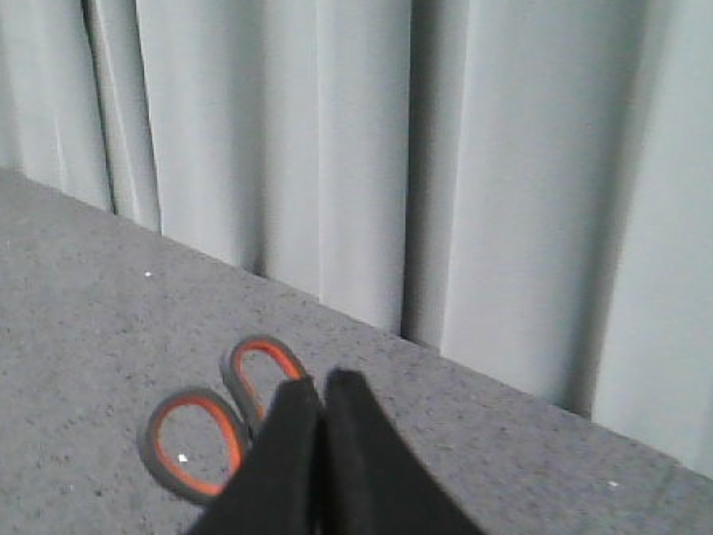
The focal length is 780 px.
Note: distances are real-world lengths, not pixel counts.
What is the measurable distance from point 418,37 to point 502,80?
94 millimetres

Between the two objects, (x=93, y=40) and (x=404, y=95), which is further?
(x=93, y=40)

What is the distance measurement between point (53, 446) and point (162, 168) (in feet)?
0.942

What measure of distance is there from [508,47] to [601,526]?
11.20 inches

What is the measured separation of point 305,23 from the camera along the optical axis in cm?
57.1

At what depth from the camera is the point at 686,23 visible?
1.382ft

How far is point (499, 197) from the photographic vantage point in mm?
515

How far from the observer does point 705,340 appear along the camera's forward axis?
474 millimetres

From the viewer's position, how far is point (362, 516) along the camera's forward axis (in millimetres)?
77

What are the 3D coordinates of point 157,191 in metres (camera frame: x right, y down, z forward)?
(-0.187, -0.071, 0.727)

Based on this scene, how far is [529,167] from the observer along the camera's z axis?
0.498 metres

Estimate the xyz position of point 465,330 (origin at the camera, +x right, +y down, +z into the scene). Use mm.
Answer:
(80, 46, 583)

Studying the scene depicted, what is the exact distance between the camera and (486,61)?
0.480 meters

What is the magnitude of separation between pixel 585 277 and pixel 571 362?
6.7cm

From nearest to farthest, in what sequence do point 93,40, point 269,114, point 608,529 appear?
point 608,529 → point 269,114 → point 93,40

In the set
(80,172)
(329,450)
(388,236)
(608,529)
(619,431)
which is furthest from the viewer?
(80,172)

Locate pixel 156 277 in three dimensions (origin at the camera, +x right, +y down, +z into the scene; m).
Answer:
(-0.175, 0.009, 0.679)

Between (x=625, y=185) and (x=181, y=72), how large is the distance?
0.359 meters

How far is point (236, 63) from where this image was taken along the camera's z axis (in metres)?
0.625

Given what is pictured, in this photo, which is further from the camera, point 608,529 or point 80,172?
point 80,172

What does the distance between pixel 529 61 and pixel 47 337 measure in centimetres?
40.7

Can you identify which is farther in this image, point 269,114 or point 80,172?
point 80,172

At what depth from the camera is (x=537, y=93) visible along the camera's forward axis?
0.476 metres
